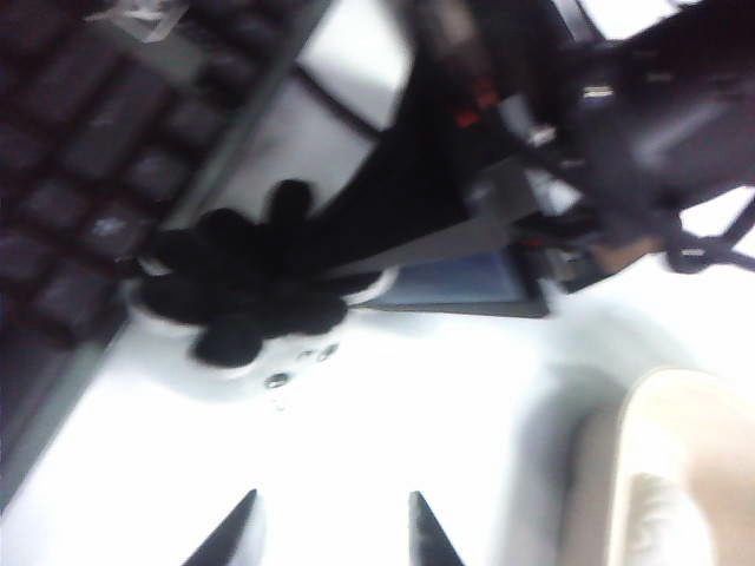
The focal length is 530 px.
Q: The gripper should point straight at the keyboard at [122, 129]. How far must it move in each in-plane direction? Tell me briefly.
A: Roughly 0.079 m to the left and 0.038 m up.
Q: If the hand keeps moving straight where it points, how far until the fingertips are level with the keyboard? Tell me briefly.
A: 0.114 m forward.
